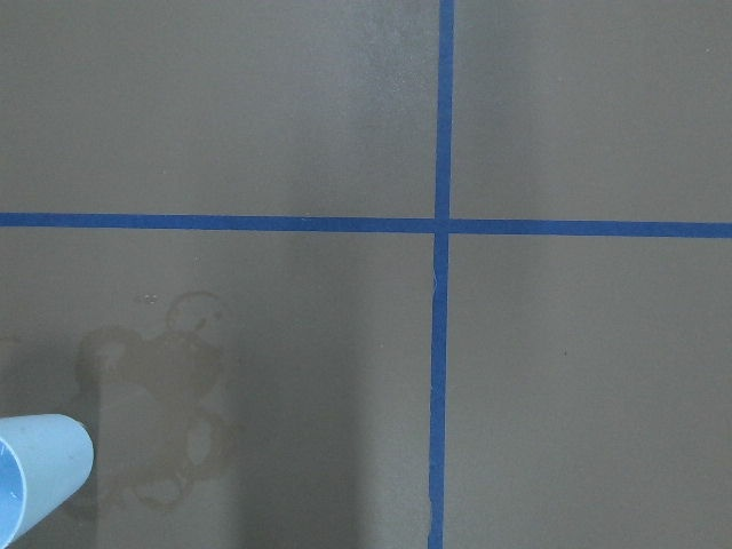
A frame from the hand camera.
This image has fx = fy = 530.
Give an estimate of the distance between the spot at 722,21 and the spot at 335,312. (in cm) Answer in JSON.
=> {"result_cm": 32.7}
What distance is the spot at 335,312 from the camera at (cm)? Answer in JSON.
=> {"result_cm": 35.9}
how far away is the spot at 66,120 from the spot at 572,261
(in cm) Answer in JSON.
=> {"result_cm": 36.9}
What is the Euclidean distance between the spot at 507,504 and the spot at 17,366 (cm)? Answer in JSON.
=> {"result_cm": 35.0}
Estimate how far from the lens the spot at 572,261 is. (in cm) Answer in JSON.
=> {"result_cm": 35.1}
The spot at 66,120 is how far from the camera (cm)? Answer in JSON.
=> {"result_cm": 38.1}
